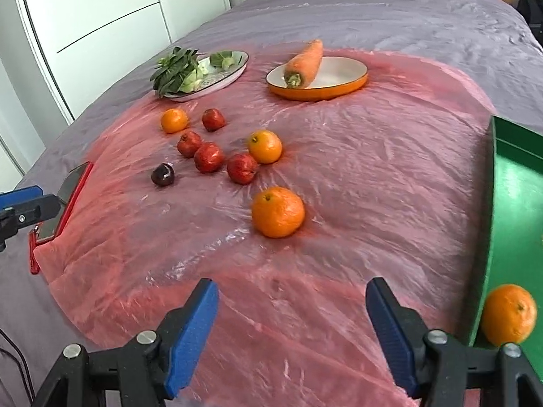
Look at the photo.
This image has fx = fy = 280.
(1) Suppose a robot labels objects in order along a horizontal pass, and the small dark fruit located at column 164, row 175 gets a later label than the carrot. Did it start at the right or left?
Solution: right
(2) Is it wrong to say that the carrot sits right of the small dark fruit located at column 164, row 175 from the camera's point of view?
Solution: no
(3) If the carrot and the orange located at column 278, row 209 swapped places, would the carrot end up closer to the camera than it is now?
Solution: yes
